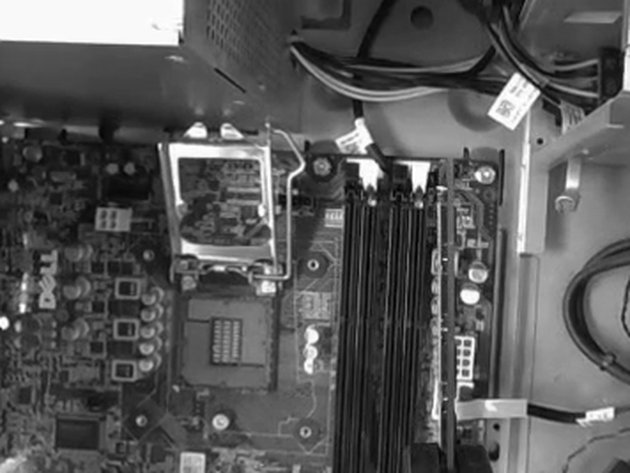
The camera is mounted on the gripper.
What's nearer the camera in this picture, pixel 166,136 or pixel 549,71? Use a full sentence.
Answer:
In the comparison between pixel 166,136 and pixel 549,71, the closer to the camera is pixel 549,71.
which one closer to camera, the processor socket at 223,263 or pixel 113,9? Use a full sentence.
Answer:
Depth-wise, of the processor socket at 223,263 and pixel 113,9, the nearer is pixel 113,9.
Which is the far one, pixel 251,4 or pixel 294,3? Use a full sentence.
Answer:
Of the pair pixel 251,4 and pixel 294,3, the one farther out is pixel 294,3.
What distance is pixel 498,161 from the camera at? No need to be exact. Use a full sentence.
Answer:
The scene depth at pixel 498,161 is 12 inches.
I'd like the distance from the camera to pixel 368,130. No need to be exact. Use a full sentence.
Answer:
The range from the camera to pixel 368,130 is 13 inches.
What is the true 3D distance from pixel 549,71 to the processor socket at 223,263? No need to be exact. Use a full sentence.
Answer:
As the crow flies, pixel 549,71 to the processor socket at 223,263 is 6 inches.
